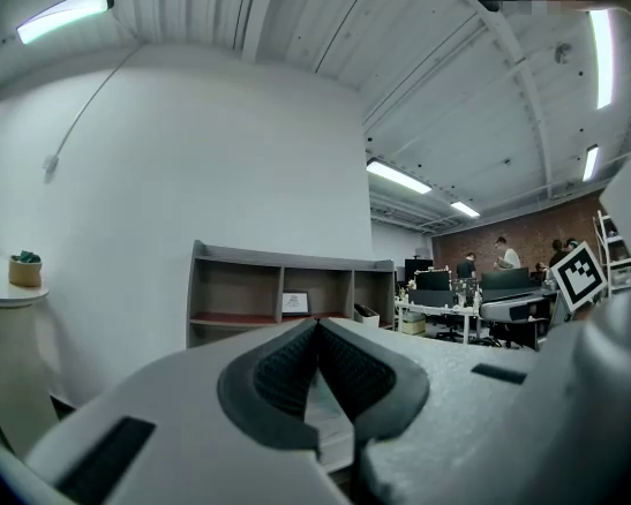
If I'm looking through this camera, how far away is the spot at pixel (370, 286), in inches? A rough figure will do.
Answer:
The depth is 36 inches.
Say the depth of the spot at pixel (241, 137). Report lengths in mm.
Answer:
Its depth is about 720 millimeters.
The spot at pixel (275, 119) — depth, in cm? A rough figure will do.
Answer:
That's 81 centimeters.
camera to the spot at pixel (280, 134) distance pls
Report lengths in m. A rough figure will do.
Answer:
Roughly 0.81 meters.
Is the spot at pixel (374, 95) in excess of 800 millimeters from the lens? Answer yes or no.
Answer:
Yes.
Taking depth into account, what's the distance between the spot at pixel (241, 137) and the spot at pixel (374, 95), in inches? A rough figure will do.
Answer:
About 54 inches, straight-line.
